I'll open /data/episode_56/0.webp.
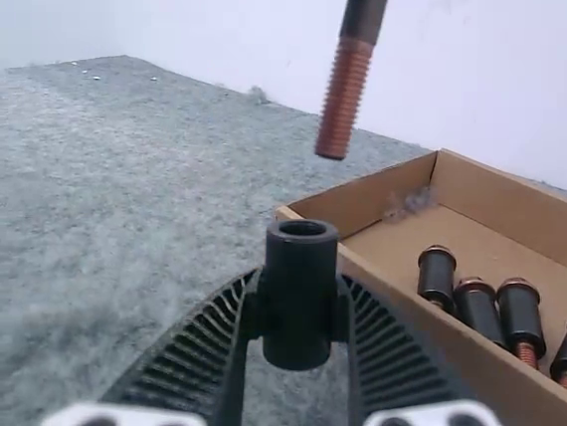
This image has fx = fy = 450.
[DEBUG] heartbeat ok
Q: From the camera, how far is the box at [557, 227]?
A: 11.6 in
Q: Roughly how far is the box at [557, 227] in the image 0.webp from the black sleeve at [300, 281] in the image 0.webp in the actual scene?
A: 9.5 in
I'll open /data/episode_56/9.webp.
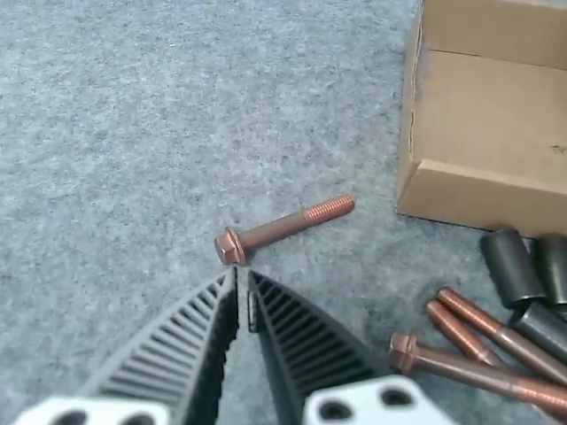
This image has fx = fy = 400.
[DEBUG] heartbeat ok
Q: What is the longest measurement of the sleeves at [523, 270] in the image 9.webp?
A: 1.3 in
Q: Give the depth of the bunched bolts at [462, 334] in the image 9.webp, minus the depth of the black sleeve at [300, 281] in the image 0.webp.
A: 2.1 in
